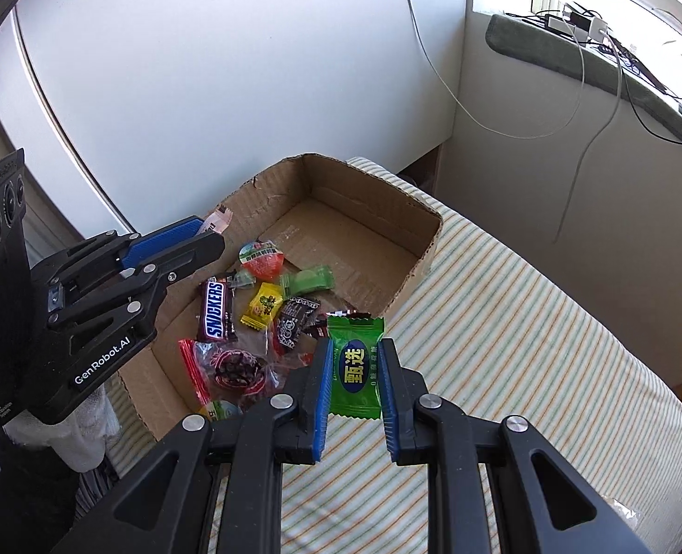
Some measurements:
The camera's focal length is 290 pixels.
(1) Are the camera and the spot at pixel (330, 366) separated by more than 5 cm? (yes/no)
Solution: Yes.
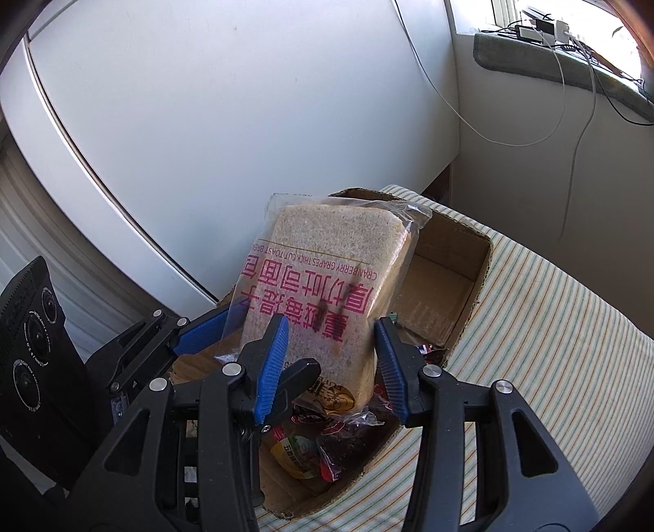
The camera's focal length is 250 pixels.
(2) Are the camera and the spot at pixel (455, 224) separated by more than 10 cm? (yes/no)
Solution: Yes.
